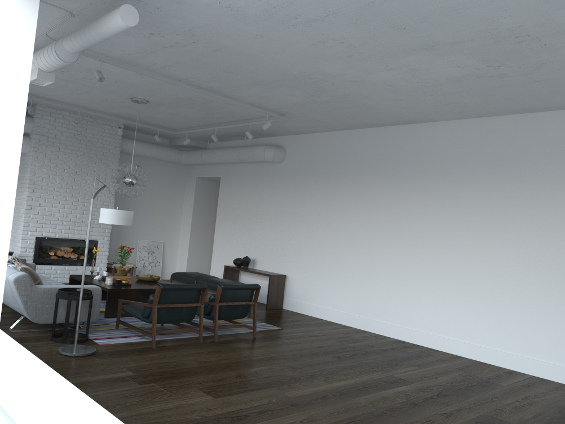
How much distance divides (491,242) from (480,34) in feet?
10.4

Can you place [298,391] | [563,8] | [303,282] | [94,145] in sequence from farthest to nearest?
[94,145] → [303,282] → [298,391] → [563,8]

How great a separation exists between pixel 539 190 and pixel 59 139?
26.3ft

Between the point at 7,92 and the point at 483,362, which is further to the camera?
the point at 483,362

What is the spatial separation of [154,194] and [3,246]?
817cm

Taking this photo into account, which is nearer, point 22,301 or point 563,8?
point 563,8

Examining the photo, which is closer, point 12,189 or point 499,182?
point 12,189

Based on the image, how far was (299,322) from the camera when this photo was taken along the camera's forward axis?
26.0ft

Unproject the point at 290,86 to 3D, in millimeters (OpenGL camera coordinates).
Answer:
(103, 1574, -6278)

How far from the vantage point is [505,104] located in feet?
19.9

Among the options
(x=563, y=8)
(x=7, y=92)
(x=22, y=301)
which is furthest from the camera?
(x=22, y=301)

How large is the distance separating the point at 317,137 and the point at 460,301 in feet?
12.4

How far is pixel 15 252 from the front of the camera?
9.02m

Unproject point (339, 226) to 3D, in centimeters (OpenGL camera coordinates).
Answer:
(95, -25, -839)

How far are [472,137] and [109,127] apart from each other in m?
6.79

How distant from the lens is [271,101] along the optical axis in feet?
23.4

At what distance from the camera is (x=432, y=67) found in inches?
200

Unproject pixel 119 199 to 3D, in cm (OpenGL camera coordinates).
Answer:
(-350, 26, -1076)

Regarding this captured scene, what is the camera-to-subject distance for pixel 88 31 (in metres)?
4.04

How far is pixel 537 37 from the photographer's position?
13.6 ft

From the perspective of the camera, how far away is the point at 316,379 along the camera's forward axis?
4913mm

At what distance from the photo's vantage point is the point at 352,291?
806 cm

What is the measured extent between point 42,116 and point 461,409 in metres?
8.29
